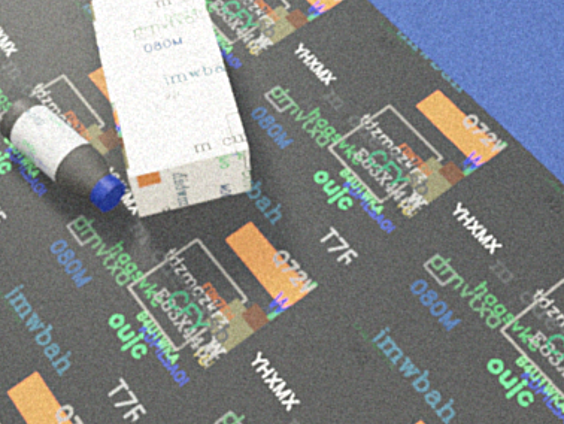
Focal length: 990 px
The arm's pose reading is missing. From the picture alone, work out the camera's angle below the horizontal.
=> 63°.
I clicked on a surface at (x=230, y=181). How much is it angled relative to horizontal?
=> 90°.
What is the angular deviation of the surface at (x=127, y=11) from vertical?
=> 90°.
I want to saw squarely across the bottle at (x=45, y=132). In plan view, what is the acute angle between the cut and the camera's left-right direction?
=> 48°.
